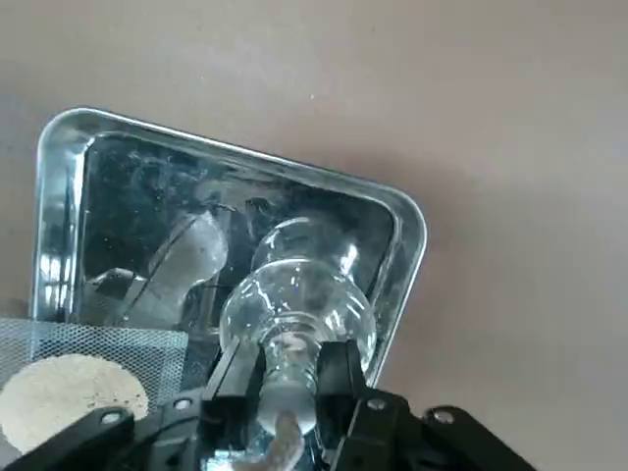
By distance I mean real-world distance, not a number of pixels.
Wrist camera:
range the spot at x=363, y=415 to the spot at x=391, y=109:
6 inches.
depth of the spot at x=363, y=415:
4 inches.
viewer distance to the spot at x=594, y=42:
8 inches.
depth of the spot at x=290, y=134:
8 inches.
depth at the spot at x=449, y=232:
9 inches.
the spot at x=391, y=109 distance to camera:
8 inches.
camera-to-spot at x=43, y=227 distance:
9 inches.
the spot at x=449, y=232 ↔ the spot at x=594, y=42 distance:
5 inches.
